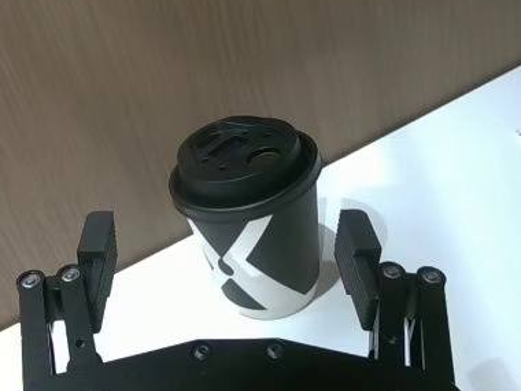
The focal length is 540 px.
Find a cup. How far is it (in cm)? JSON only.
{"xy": [246, 173], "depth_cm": 28.8}
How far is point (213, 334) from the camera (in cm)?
33.5
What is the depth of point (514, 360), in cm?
26.9
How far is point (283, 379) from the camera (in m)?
0.119
